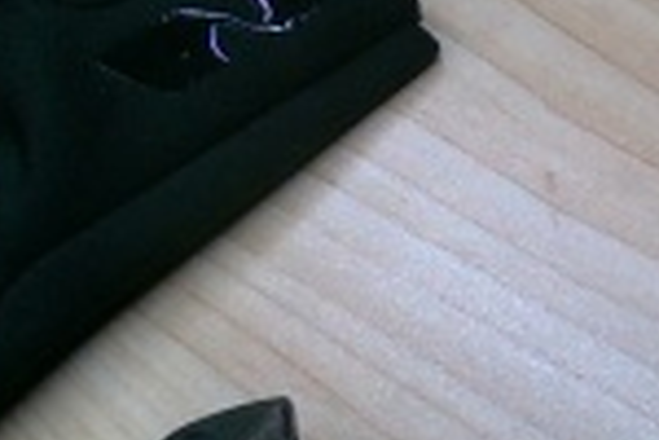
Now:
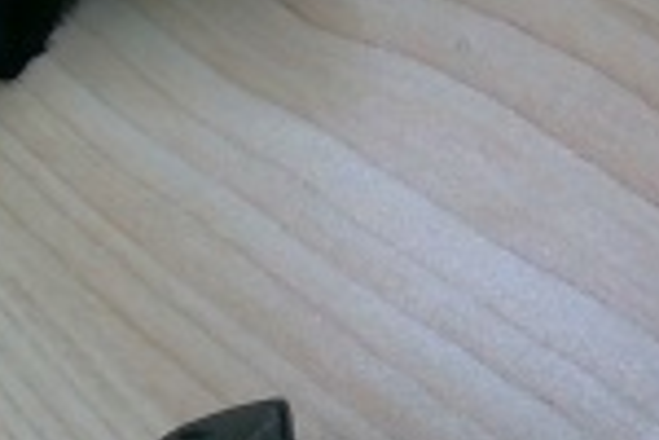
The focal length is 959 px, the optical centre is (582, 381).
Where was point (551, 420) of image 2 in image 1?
[333, 195]
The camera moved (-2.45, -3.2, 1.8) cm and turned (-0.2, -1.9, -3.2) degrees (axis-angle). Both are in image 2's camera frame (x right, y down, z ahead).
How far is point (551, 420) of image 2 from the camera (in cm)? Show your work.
In image 1: (333, 195)
Lens distortion: small
Corrected for the turn = (333, 195) rotated by (0.2, 1.9, 3.2) degrees = (377, 180)
Parallax in y = 180 − 420 = -240 px
Pixels from centre = 180 − 381 = -201 px
Depth = (focal length × move down − pixels from centre × move ahead) / parallax = (959 × (-3.2) − (-201) × 1.8) / (-240) = (-3068.8 − (-361.8)) / (-240) = -2707 / (-240) = 11.3 cm
